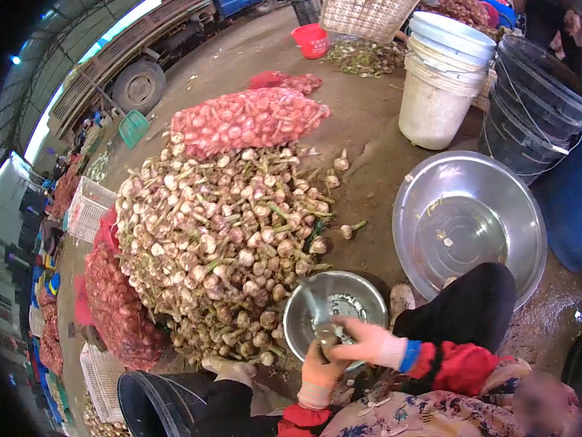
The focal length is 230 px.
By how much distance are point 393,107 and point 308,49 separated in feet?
3.210

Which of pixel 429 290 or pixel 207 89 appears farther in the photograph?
pixel 207 89

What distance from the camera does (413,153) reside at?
88.0 centimetres

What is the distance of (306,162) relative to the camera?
3.361ft

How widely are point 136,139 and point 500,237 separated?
3.589 m

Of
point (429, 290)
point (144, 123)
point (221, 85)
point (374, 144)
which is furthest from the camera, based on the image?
point (144, 123)

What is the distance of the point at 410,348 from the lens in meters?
0.271

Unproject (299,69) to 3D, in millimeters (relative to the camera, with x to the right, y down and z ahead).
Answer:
(31, -1187, 1523)

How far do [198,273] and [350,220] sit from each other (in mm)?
583

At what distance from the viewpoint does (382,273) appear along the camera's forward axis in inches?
28.71

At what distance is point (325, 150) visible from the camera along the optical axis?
1.028 m

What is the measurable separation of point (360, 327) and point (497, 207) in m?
0.768

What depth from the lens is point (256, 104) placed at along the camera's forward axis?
2.884ft

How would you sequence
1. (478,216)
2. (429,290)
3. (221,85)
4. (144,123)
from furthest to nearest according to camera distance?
1. (144,123)
2. (221,85)
3. (478,216)
4. (429,290)

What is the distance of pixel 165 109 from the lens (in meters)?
2.477

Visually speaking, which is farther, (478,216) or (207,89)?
(207,89)

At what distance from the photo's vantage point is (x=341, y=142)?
1034mm

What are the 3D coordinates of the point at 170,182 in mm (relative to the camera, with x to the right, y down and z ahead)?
(-464, -138, 765)

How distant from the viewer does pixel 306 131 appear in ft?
3.156

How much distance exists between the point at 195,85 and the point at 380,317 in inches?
121.32

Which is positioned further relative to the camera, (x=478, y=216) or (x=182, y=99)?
(x=182, y=99)

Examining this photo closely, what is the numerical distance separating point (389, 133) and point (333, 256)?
2.171ft

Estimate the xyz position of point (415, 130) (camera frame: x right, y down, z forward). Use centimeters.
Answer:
(50.2, -37.1, 78.0)
